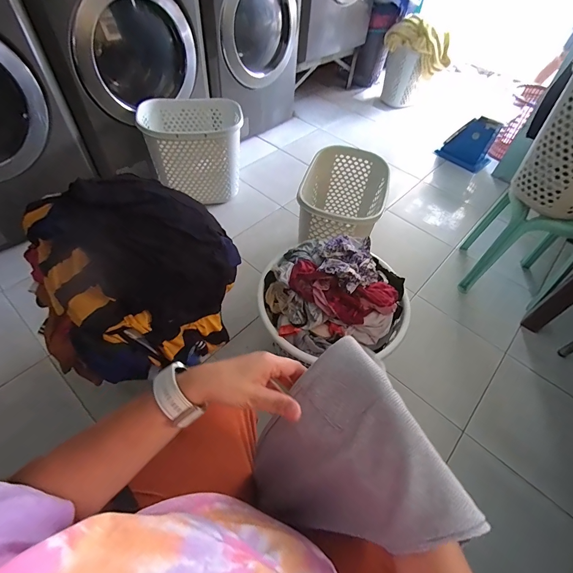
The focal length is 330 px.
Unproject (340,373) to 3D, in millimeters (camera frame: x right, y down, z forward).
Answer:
(63, 101, 381)

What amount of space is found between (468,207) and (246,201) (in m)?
1.420

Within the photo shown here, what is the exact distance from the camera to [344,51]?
2277 mm

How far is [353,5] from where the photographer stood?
6.689ft

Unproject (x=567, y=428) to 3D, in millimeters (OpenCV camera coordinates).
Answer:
(949, 480, 1108)

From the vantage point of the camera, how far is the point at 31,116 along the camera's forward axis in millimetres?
1180

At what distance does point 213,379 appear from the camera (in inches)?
14.27

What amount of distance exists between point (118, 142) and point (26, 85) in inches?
14.29

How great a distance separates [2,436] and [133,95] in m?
1.381

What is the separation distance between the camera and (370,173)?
1353mm

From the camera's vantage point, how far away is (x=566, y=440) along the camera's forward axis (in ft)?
3.600

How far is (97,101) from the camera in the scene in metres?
1.332

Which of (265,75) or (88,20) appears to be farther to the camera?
(265,75)

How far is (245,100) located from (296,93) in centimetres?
52.9

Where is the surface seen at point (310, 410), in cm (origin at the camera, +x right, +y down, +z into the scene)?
(2.9, 14.8, 39.0)

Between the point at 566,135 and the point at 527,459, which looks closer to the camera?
the point at 566,135

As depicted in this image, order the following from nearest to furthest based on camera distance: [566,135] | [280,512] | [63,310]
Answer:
[280,512] < [63,310] < [566,135]

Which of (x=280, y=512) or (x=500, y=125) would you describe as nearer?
(x=280, y=512)

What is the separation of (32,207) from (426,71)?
2.489 m

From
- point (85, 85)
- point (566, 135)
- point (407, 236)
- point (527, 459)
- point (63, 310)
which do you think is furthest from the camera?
point (407, 236)

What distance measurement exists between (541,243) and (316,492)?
5.134ft

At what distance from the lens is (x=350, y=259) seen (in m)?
0.910

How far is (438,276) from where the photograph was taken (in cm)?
150.6
